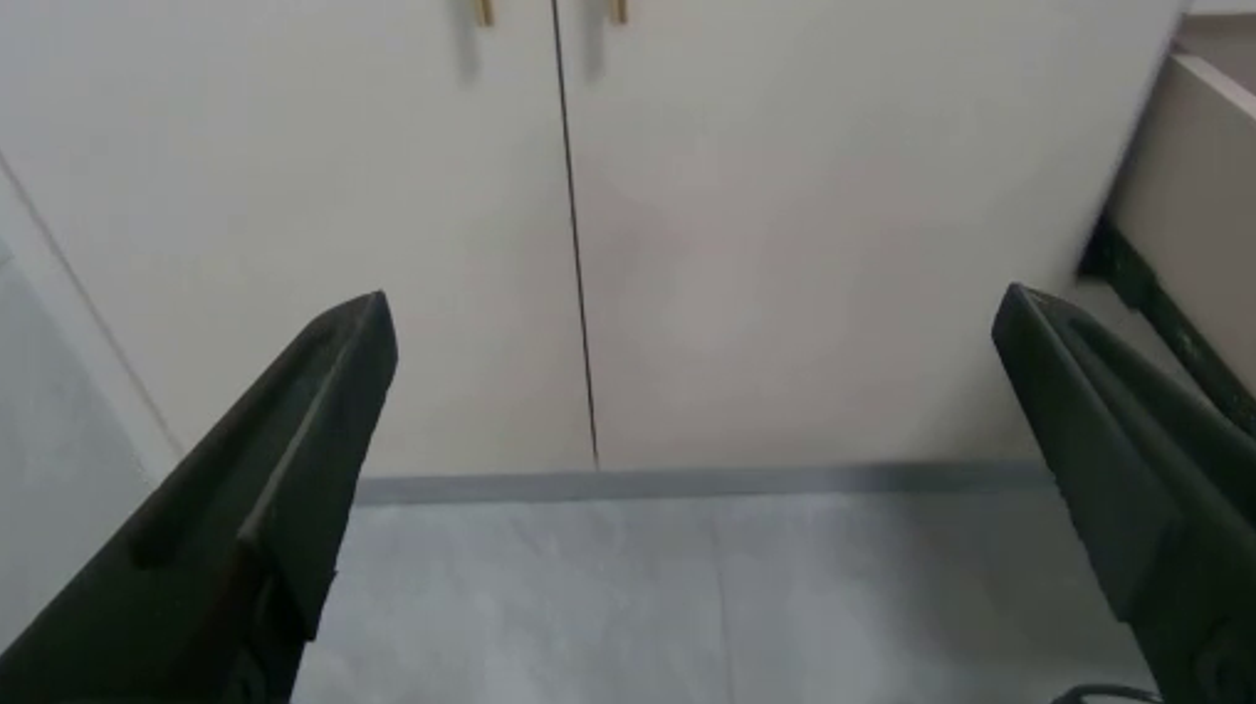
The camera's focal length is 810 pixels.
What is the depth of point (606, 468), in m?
0.815
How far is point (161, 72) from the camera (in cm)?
51.0
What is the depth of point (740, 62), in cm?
53.2
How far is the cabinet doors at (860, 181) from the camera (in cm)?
61.6
